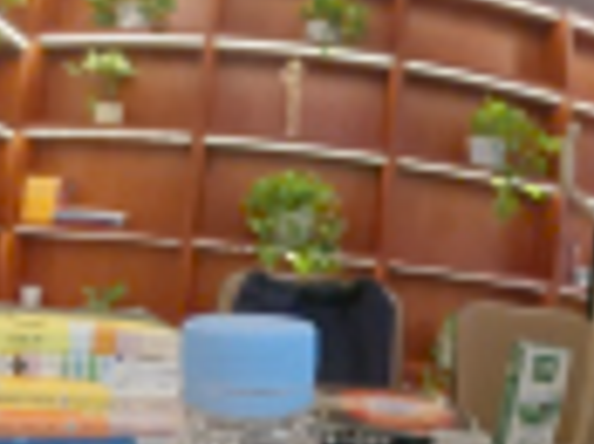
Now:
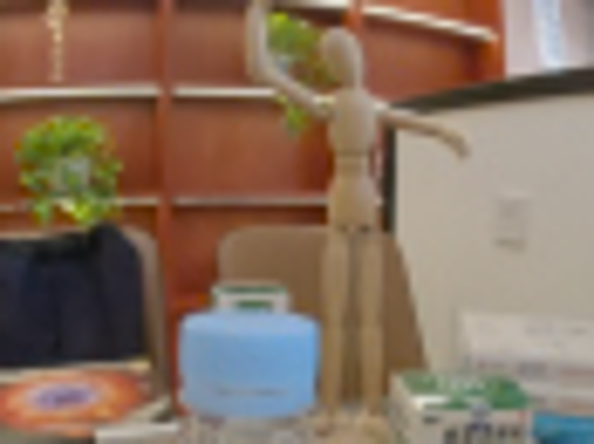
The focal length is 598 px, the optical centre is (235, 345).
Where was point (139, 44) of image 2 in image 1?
[368, 112]
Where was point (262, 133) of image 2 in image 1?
[474, 213]
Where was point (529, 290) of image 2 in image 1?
out of view
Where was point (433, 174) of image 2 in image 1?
out of view
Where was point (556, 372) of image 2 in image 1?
out of view
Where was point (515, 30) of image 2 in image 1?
out of view
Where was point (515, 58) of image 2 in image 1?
out of view
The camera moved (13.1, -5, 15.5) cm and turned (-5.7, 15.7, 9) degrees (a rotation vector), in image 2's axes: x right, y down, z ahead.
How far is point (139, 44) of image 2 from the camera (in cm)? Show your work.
In image 1: (368, 112)
Lens distortion: too large to triangulate
Depth ≈ 224.7 cm
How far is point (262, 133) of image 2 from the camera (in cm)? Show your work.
In image 1: (474, 213)
Lens distortion: too large to triangulate
Depth ≈ 244.4 cm
